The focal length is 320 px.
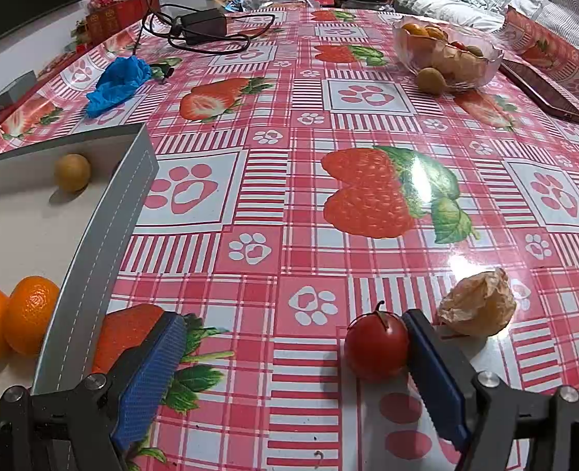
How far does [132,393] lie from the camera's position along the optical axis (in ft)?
0.222

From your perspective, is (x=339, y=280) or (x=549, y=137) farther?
(x=549, y=137)

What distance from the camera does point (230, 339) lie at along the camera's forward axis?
0.119m

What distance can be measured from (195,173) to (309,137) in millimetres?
80

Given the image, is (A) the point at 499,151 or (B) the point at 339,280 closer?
(B) the point at 339,280

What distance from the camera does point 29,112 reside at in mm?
259

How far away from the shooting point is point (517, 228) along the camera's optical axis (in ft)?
0.483

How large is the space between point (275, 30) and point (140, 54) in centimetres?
22.0

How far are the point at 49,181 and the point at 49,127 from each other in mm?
146

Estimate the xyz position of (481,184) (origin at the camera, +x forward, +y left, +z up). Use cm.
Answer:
(17.3, -12.1, 3.2)

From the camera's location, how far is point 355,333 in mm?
100

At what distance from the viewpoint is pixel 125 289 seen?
136mm

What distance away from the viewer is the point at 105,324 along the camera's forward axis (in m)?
0.124

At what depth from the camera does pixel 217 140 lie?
0.213m

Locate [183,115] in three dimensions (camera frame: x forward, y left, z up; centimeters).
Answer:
(24.1, 8.8, 10.0)

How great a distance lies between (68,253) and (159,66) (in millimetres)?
269

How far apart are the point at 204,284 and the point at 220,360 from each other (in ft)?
0.119

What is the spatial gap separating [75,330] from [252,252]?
3.40 inches

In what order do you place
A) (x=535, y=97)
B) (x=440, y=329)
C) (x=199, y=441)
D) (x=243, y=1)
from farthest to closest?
1. (x=243, y=1)
2. (x=535, y=97)
3. (x=440, y=329)
4. (x=199, y=441)

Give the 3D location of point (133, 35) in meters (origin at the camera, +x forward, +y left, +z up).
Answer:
(0.447, 0.287, 0.367)

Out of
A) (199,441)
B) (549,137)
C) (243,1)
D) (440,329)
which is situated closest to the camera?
(199,441)

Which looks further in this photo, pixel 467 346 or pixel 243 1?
pixel 243 1

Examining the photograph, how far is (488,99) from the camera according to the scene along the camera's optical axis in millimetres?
256
